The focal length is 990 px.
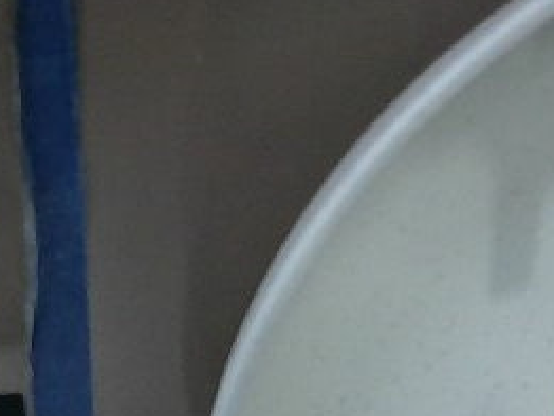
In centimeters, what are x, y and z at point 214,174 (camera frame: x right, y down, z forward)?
(-1.0, -0.5, 15.7)

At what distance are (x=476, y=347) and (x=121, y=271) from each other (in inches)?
2.80

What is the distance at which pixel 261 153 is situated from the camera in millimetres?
158

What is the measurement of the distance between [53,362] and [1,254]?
0.076 feet

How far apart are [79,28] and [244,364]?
54 mm

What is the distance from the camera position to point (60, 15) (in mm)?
137

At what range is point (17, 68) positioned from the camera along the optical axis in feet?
0.46

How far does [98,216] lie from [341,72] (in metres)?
0.04

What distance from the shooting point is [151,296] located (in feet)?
0.54

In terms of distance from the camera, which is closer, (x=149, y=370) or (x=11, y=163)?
(x=11, y=163)

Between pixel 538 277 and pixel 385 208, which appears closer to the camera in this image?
pixel 385 208

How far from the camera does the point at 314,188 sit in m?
0.16

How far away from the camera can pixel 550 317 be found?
0.19 m

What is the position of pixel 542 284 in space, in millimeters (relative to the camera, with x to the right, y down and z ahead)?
(49, 14, 187)

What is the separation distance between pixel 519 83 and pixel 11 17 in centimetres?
8.3

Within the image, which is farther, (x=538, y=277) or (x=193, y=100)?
(x=538, y=277)

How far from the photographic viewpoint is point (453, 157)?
0.550ft

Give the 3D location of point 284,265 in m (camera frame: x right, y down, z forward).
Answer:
(0.001, 0.009, 0.155)

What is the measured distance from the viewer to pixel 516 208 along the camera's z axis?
0.18 metres

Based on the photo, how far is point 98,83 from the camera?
0.14m

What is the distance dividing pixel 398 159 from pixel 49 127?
0.06 metres
